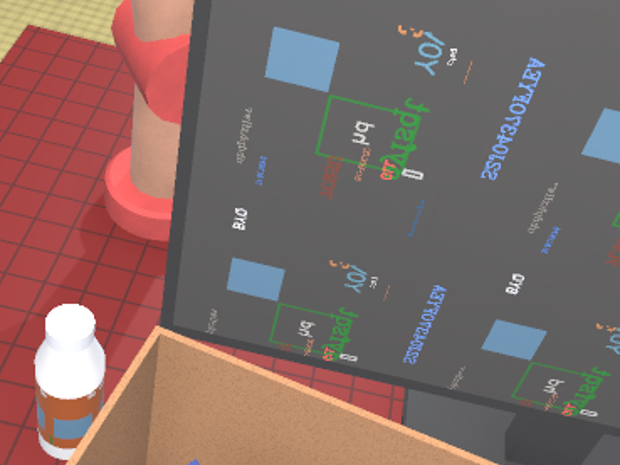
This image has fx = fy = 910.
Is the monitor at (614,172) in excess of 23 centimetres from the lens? yes
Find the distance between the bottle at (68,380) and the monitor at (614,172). My estimate is 35.8 centimetres.
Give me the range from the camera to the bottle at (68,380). Estimated at 58.8 centimetres.
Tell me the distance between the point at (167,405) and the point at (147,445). Roughly 5.4 centimetres in a straight line.
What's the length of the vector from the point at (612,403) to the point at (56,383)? I'd say 37.3 centimetres.
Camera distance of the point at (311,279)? I'd estimate 58.2 centimetres.
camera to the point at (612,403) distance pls It's about 62.4 centimetres away.
